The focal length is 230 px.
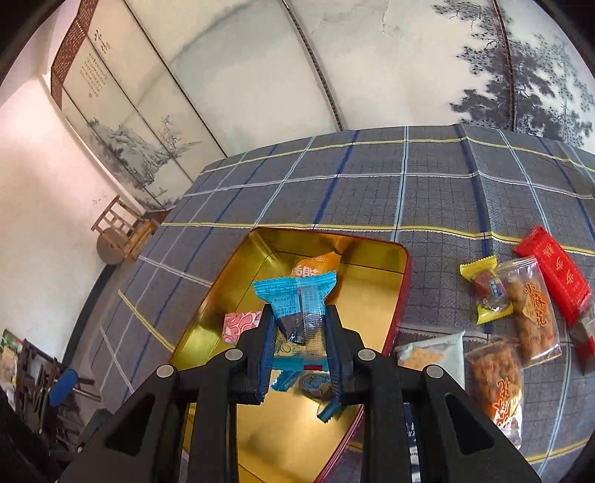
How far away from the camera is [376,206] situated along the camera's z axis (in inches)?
10.79

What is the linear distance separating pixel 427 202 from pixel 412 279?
111 millimetres

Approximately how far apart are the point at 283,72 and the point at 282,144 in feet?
0.76

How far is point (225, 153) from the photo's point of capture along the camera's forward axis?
0.84 m

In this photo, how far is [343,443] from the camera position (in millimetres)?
100

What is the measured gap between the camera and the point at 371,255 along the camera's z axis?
20.3 centimetres

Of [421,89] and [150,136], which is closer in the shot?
[421,89]

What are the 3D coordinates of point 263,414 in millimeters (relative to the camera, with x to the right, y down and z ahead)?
(-33, 150, 170)

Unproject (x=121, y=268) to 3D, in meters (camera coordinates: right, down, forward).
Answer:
(-2.173, 0.207, 2.181)

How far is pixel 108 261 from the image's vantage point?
2.12 m

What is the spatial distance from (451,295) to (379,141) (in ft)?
1.04

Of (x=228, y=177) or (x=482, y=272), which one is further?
(x=228, y=177)

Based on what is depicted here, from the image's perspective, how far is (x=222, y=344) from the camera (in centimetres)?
23.4

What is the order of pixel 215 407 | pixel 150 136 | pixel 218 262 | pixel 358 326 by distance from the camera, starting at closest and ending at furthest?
pixel 215 407 → pixel 358 326 → pixel 218 262 → pixel 150 136

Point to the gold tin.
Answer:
[403,274]

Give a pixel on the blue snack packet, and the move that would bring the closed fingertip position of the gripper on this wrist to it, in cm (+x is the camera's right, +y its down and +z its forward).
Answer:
(298, 303), offset (-0.1, -1.0, -1.5)

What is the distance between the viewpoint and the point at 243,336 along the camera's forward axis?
0.303 ft

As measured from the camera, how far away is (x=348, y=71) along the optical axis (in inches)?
16.92

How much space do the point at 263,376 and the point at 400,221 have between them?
22.9 centimetres
